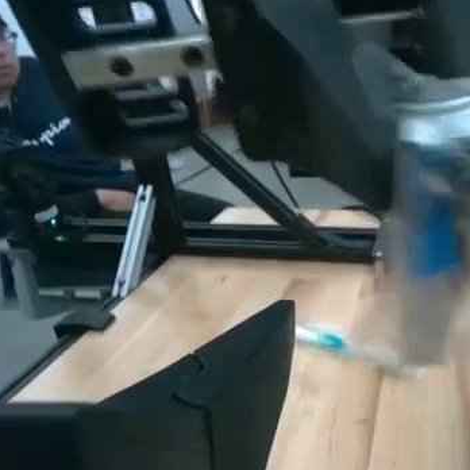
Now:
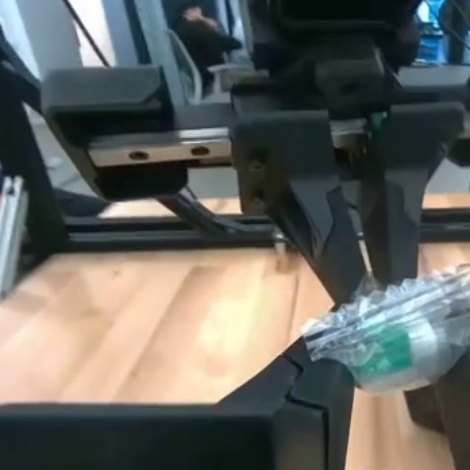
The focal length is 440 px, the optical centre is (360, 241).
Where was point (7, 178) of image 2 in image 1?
[140, 186]
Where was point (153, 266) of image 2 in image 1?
[257, 274]
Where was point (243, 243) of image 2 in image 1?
[343, 258]
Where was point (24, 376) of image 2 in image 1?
[143, 371]
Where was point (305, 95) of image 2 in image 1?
moved
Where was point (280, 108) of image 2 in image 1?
moved
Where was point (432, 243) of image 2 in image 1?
out of view
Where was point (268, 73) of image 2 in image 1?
moved
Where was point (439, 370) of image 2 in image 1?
on the gripper
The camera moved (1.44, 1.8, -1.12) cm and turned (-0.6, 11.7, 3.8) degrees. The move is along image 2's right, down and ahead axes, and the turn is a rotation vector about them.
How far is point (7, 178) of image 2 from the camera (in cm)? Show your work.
Match in image 1: (140, 186)
Lens distortion: too large to triangulate
Estimated depth ≈ 52.2 cm
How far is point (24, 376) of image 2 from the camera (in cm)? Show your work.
Match in image 1: (143, 371)
Lens distortion: small
Without the rotation = (143, 371) rotated by (0.6, -11.7, -3.8) degrees = (29, 402)
Shift in y = 402 − 376 = 26 px
Pixels from centre = 402 − 241 = 161 px
Depth = (focal length × move down − pixels from centre × move ahead) ÷ shift = (440 × 1.8 − 161 × (-1.12)) ÷ 26 = (792 − (-180.32)) ÷ 26 = 972.32 ÷ 26 = 37.4 cm
